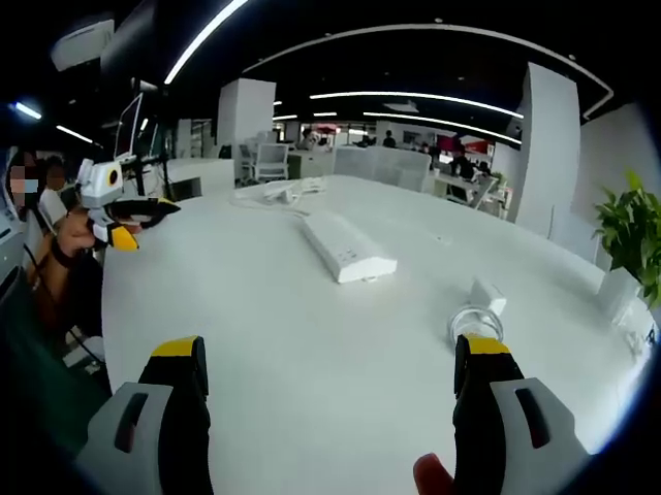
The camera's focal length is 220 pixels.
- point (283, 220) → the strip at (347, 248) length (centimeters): 22.6
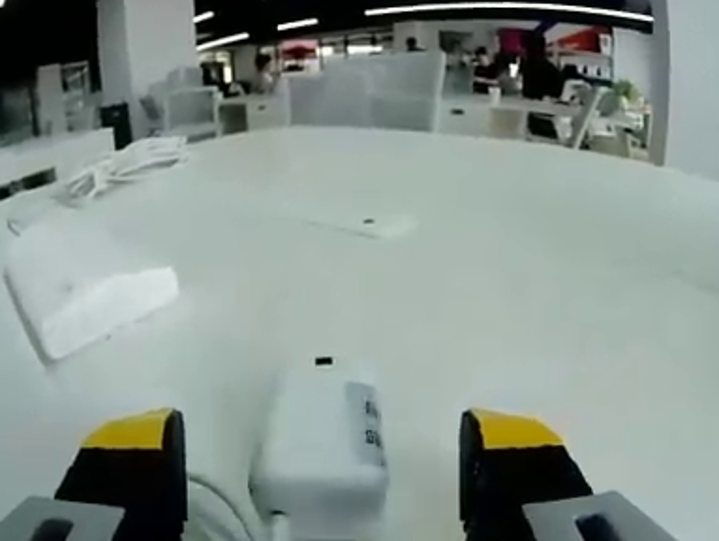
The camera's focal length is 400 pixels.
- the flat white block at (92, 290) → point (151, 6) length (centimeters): 515.2
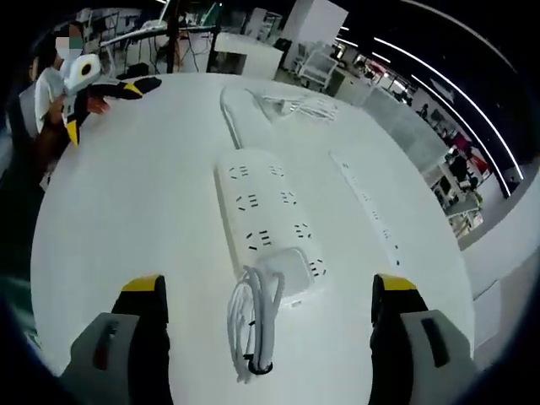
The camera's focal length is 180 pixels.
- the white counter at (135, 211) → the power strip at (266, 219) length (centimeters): 16.1
